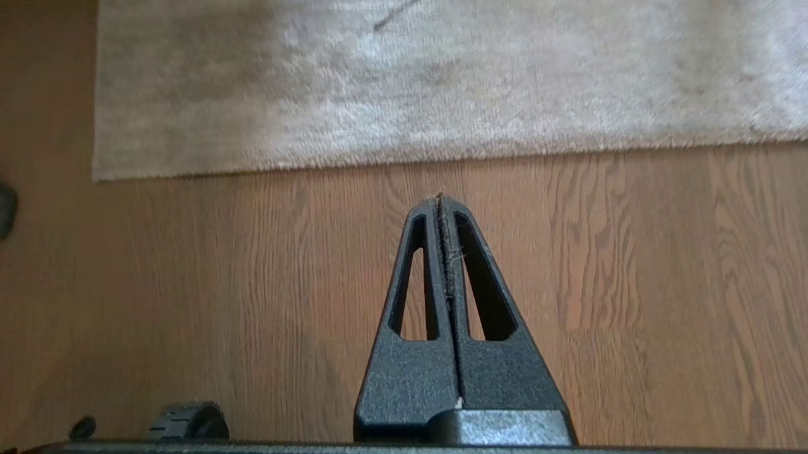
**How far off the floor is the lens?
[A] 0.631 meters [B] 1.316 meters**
A

